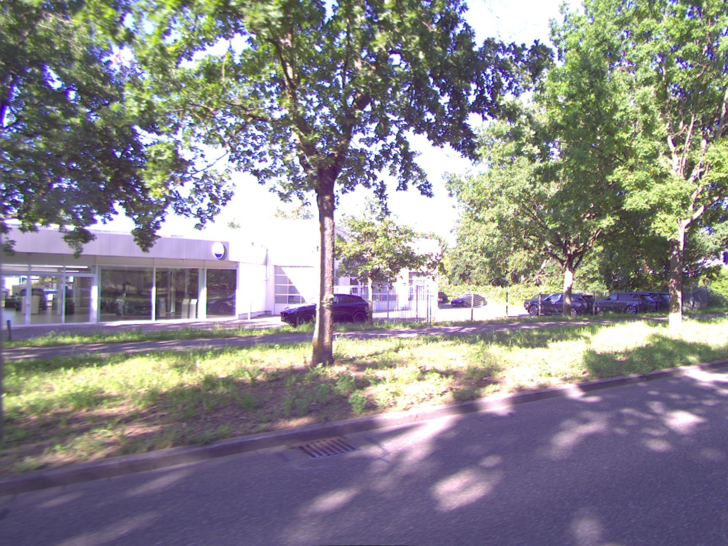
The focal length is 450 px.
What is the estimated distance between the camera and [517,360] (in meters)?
8.22

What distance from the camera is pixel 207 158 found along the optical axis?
8.40 meters

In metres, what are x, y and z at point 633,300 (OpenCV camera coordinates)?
(21.24, 2.04, 35.11)

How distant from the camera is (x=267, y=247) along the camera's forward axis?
3201 centimetres

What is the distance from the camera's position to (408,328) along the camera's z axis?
13.6m

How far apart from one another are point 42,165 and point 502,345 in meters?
10.5

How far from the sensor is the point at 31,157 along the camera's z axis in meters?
9.52

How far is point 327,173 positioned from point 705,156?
33.2 feet

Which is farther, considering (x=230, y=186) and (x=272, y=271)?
(x=272, y=271)

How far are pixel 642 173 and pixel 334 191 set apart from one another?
797 centimetres

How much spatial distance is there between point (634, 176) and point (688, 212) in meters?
4.08

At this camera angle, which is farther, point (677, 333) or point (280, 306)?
point (280, 306)

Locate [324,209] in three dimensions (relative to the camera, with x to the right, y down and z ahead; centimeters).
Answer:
(-68, -103, 765)

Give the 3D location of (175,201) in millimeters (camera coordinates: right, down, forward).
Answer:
(-5769, -2088, 13787)

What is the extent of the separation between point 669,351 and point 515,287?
47169 mm

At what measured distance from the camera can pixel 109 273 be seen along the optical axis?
43117 mm

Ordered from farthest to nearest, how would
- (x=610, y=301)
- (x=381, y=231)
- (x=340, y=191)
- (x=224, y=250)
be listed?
(x=610, y=301) > (x=224, y=250) > (x=381, y=231) > (x=340, y=191)

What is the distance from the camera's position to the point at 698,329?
528 inches

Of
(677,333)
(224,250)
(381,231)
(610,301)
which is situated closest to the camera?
(677,333)

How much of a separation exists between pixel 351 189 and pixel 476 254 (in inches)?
558

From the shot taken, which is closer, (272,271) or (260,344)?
(260,344)

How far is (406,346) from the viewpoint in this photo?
964 centimetres

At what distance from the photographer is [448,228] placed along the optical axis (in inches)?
978
